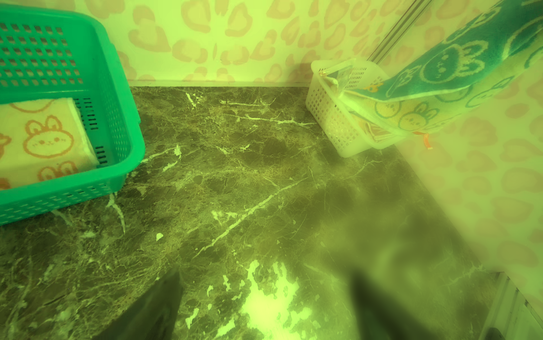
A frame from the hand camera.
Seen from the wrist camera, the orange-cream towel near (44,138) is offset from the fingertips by 30 centimetres to the left.
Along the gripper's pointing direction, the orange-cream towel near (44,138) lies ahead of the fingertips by 20 centimetres.
